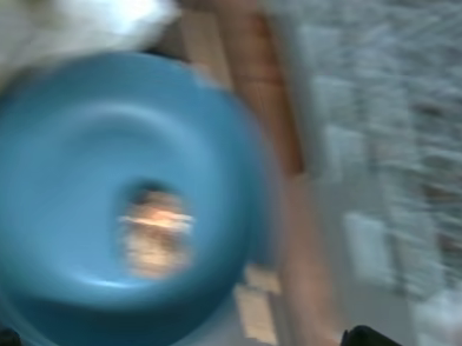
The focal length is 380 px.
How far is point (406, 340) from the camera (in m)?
0.293
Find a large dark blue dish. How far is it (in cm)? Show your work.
Pixel: (112, 125)
Endpoints: (65, 66), (171, 344)
Size in pixels = sqrt((171 - 65)**2 + (344 - 66)**2) = 298 px
Actual size ~ 20.3 cm
Distance = focal length * actual size / size in pixels = 380 * 20.3 / 298 = 25.9 cm
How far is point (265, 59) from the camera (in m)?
0.335
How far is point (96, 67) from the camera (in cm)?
26.3
